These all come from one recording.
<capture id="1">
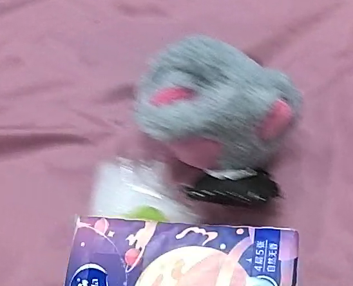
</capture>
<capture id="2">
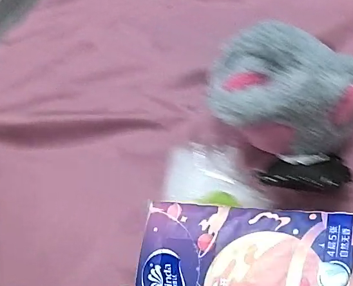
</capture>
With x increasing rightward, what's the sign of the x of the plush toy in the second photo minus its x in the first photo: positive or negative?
positive
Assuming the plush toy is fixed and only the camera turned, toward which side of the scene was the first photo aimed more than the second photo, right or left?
right
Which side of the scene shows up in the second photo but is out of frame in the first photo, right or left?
left
